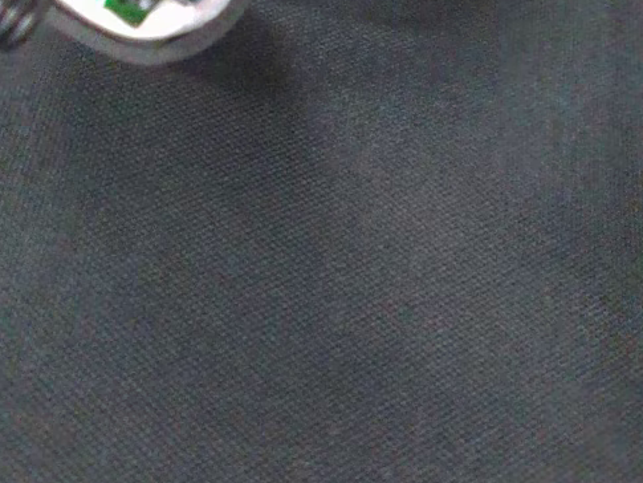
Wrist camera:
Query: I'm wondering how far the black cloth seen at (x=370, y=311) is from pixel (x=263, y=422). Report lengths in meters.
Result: 0.022 meters or so.
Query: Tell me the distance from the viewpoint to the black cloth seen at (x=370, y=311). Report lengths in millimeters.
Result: It's about 116 millimeters away.
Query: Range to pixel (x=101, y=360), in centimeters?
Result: Around 10.8 centimeters.
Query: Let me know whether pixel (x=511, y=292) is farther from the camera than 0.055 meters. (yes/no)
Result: Yes.
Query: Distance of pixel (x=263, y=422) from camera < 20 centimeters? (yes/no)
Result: Yes.
